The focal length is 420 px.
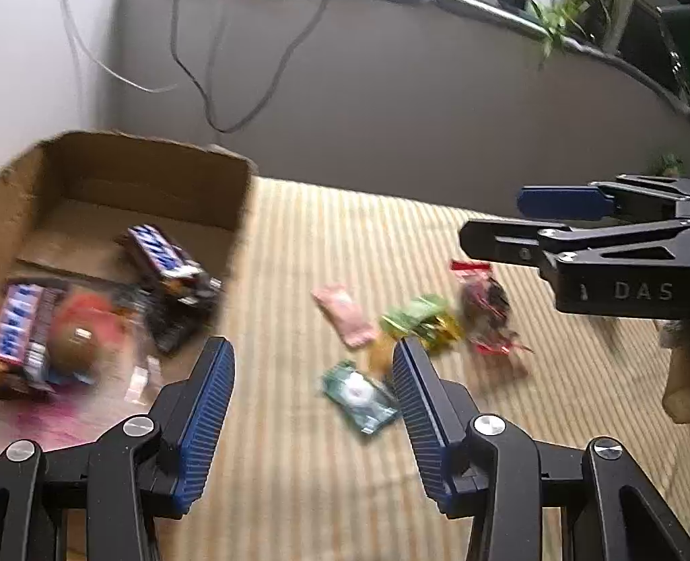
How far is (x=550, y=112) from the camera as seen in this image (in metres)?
0.69

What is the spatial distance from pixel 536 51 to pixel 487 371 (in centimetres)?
62.2

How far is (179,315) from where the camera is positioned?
0.743ft

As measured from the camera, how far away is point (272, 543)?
0.16 metres

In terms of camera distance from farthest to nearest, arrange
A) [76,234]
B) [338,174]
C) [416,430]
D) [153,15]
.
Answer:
1. [338,174]
2. [153,15]
3. [76,234]
4. [416,430]

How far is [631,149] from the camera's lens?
776 millimetres

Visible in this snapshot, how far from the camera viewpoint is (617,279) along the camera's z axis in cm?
11.3

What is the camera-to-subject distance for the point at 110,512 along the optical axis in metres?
0.05

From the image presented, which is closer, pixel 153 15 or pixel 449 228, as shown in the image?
pixel 449 228

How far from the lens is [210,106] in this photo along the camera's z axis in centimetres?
61.1

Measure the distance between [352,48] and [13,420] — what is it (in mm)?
638

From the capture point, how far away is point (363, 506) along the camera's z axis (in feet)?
0.61

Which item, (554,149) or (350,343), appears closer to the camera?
(350,343)

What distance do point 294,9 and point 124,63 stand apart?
288 mm

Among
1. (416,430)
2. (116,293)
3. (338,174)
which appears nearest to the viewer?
(416,430)

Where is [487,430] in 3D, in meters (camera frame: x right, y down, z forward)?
(0.030, 0.031, 0.079)

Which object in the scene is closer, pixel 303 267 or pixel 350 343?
pixel 350 343

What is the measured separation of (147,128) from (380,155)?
419 millimetres

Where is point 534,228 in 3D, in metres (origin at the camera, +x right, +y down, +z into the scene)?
(0.080, -0.020, 0.160)

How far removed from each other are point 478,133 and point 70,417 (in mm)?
756

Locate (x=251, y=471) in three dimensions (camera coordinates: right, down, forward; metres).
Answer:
(-0.044, 0.095, 0.187)

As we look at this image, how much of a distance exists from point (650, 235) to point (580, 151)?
0.81 m

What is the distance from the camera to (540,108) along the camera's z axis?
2.250ft
